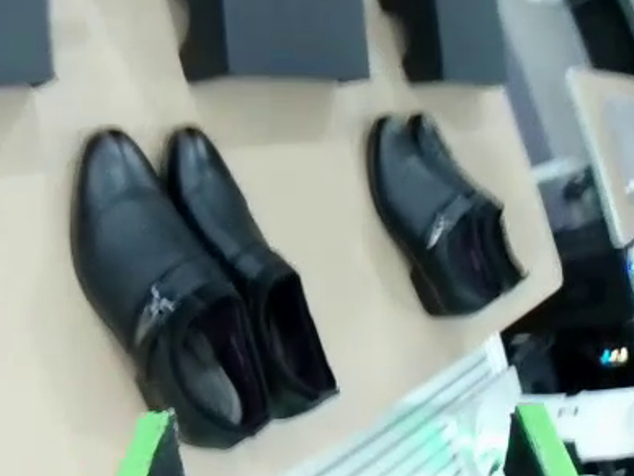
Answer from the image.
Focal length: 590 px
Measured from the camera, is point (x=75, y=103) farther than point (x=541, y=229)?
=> no
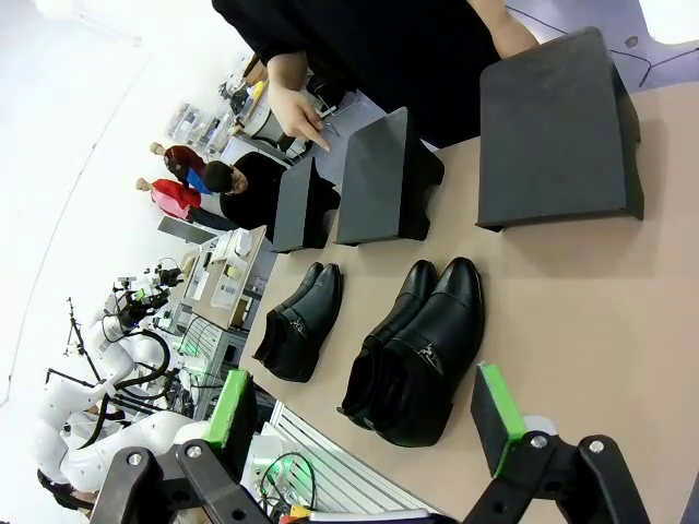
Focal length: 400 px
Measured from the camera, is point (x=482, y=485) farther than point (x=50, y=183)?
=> no
